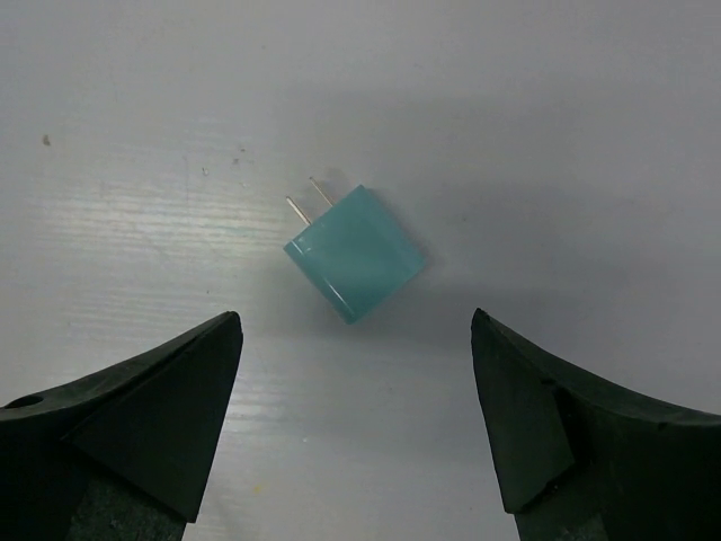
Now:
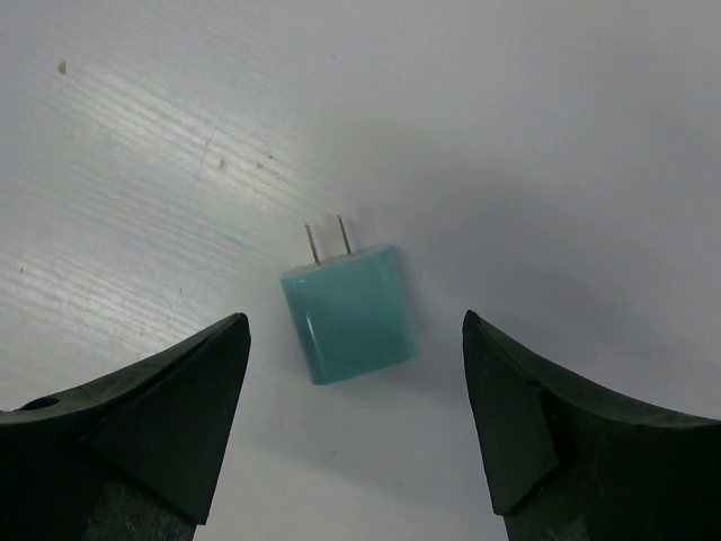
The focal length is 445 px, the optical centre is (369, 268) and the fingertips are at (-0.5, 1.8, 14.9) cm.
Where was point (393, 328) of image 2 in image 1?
[392, 252]
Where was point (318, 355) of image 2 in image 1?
[341, 299]
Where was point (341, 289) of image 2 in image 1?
[335, 231]
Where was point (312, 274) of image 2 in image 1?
[306, 228]
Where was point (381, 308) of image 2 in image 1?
[375, 238]
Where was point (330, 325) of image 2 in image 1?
[340, 271]
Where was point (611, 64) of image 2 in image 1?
out of view
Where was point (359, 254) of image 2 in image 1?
[339, 201]
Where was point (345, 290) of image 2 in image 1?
[338, 231]
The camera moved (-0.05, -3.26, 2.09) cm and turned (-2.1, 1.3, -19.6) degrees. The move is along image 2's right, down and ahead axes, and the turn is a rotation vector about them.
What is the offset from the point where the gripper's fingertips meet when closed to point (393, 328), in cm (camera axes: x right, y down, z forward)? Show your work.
Same point in image 1: (392, 252)
Lens distortion: small
Corrected for the turn = (392, 252) rotated by (2.1, -1.3, 19.6) degrees = (389, 243)
Shift in y = 243 - 328 = -85 px
Pixels from centre = 243 - 268 = -25 px
Depth = (focal length · move down - pixels from centre · move ahead) / shift = (445 · (-3.26) - (-25) · 2.09) / (-85) = (-1450.7 - (-52.25)) / (-85) = -1398.45 / (-85) = 16.5 cm
Right of the camera = (x - centre x) · depth / focal length = (393 - 369) · 16.5 / 445 = 0.9 cm
Down from the camera = (y - centre y) · depth / focal length = (328 - 268) · 16.5 / 445 = 2.2 cm
Offset = (right, down, depth) - fingertips = (0.9, 2.2, 16.5) - (-0.5, 1.8, 14.9) = (1.4, 0.4, 1.6) cm
Between the fingers? maybe
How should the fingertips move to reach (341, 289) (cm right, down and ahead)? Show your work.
Same point in image 1: (335, 231)
Lens distortion: small
Corrected for the turn = (335, 231) rotated by (2.1, -1.3, 19.6) degrees = (342, 204)
Shift in y = 204 - 289 = -85 px
Pixels from centre = 204 - 268 = -64 px
Depth = (focal length · move down - pixels from centre · move ahead) / shift = (445 · (-3.26) - (-64) · 2.09) / (-85) = (-1450.7 - (-133.76)) / (-85) = -1316.94 / (-85) = 15.5 cm
Right of the camera = (x - centre x) · depth / focal length = (341 - 369) · 15.5 / 445 = -1.0 cm
Down from the camera = (y - centre y) · depth / focal length = (289 - 268) · 15.5 / 445 = 0.7 cm
Offset = (right, down, depth) - fingertips = (-1.0, 0.7, 15.5) - (-0.5, 1.8, 14.9) = (-0.5, -1.1, 0.6) cm
Between the fingers? maybe
